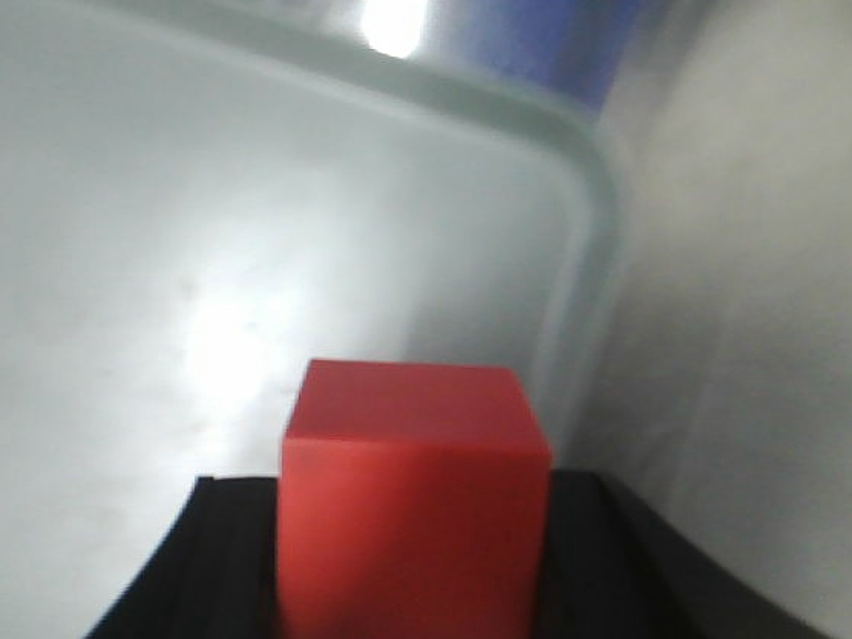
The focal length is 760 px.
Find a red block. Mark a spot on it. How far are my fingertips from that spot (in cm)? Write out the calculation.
Where the fingertips would meet: pixel (404, 510), depth ~ 12.0 cm
Red block: pixel (414, 475), depth ~ 9.0 cm
Forward = object depth - fingertip depth = 9.0 - 12.0 = -3.0 cm
Right of the fingertips ~ 0.1 cm
Down from the fingertips ~ -1.2 cm
Straight-line distance = sqrt(forward**2 + right**2 + down**2) = sqrt((-3.0)**2 + 0.1**2 + (-1.2)**2) = 3.2 cm
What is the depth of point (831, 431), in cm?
22.3
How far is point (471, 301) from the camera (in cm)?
21.8
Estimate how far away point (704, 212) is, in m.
0.22
